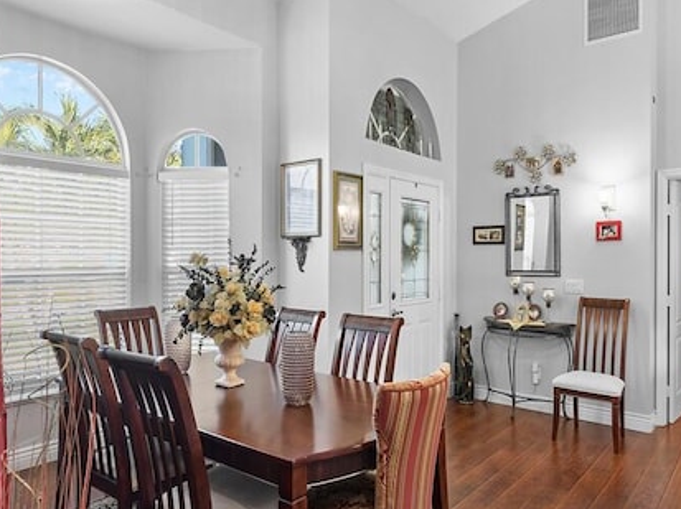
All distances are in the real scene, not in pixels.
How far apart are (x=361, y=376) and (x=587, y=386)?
79.4 inches

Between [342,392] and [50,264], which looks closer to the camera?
[342,392]

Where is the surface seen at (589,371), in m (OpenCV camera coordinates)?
(2.08, 0.97, 4.62)

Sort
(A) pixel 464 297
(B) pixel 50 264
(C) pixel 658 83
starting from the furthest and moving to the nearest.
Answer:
1. (A) pixel 464 297
2. (C) pixel 658 83
3. (B) pixel 50 264

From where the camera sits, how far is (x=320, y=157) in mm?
4090

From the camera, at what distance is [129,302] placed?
14.3 ft

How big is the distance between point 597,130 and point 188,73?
3.40 meters

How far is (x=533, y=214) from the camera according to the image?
502 cm

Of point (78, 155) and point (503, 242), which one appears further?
point (503, 242)

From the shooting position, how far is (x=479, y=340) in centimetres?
544

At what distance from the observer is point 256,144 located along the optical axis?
427cm

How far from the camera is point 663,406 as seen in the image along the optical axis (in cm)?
458

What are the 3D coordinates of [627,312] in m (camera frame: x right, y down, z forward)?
(2.33, 0.47, 4.47)

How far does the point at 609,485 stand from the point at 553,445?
0.69m

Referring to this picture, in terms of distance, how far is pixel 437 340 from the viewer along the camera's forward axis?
17.6 ft

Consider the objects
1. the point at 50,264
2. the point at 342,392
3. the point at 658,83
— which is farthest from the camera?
the point at 658,83

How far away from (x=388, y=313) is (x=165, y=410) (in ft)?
9.61

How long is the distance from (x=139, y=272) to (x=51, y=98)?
4.56 feet

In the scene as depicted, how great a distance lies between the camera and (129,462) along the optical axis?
90.4 inches

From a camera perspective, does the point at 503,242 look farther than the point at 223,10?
Yes

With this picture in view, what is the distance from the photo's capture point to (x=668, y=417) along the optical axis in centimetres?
463

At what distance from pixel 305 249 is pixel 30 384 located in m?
2.00

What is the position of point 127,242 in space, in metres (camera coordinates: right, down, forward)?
(-1.62, -0.09, 4.35)
